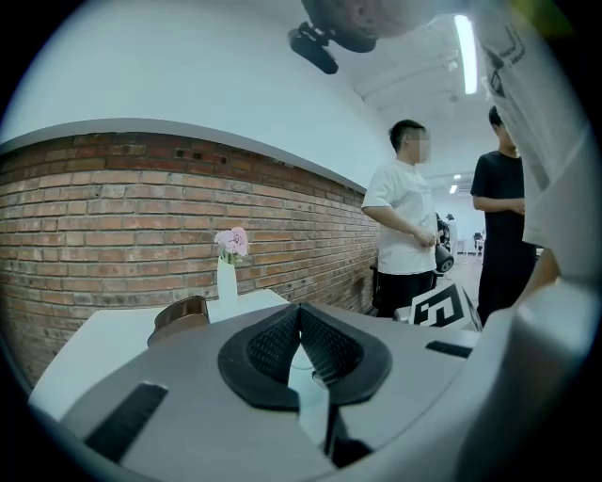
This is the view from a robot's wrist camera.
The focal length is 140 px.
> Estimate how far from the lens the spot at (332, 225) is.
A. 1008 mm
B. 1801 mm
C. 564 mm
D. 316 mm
A
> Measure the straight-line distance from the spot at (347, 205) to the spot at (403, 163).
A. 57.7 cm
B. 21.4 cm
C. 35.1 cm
A
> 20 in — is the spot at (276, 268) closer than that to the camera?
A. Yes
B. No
B
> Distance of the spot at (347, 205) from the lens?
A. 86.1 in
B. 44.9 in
B
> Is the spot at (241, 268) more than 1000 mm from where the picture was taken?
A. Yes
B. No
B
